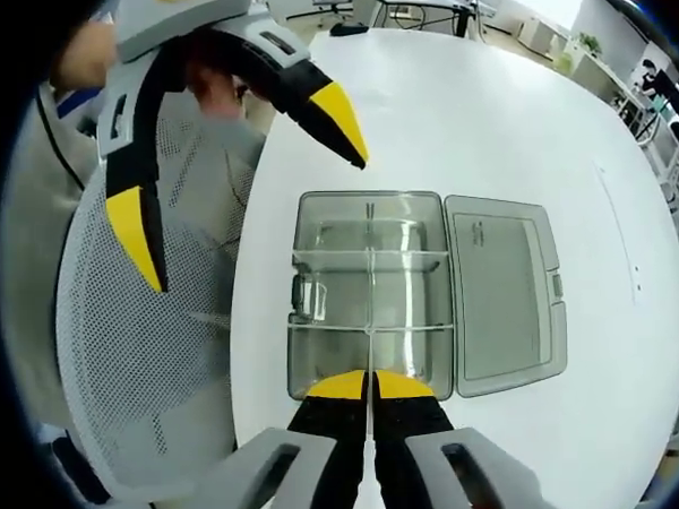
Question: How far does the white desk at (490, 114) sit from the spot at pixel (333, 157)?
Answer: 10.4 inches.

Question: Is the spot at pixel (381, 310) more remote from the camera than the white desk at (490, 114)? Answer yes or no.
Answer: No.

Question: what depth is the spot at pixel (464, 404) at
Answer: 6.4 inches.

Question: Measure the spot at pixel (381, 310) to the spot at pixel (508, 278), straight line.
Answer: 4.7 inches.

